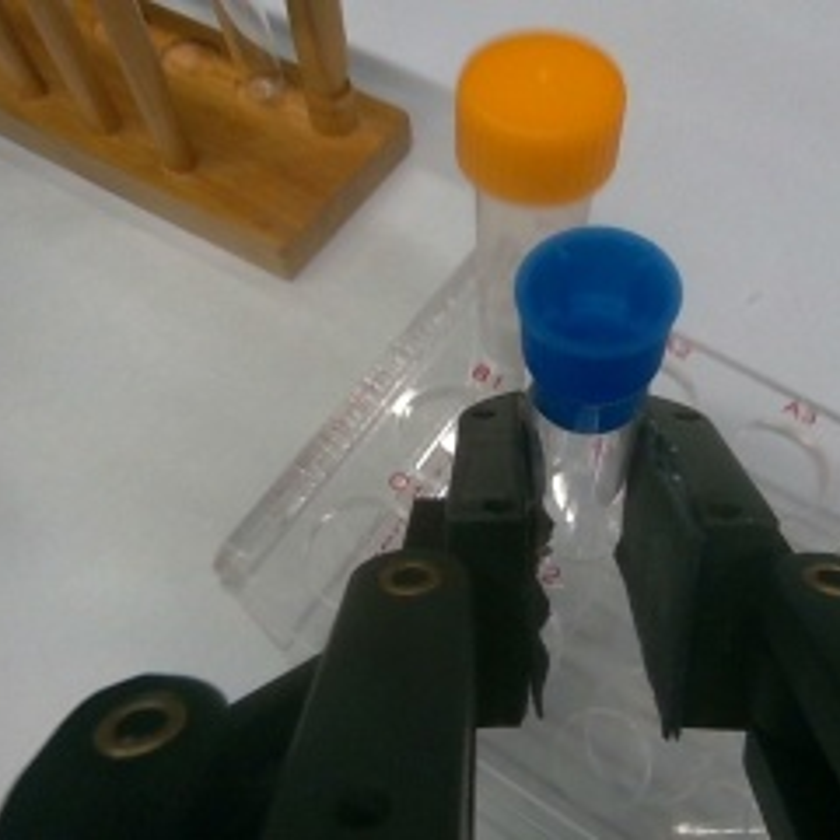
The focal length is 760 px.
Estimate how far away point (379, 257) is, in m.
0.23
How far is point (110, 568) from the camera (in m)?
0.18
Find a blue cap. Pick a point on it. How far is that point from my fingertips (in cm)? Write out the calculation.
Where the fingertips would meet: pixel (562, 463), depth ≈ 11.2 cm
Blue cap: pixel (600, 292), depth ≈ 6.4 cm
Forward = object depth − fingertip depth = 6.4 − 11.2 = -4.8 cm
Right of the fingertips ≈ -0.1 cm
Down from the fingertips ≈ -1.7 cm
Straight-line distance = √(forward² + right² + down²) = √((-4.8)² + (-0.1)² + (-1.7)²) = 5.1 cm
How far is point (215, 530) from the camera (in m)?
0.19
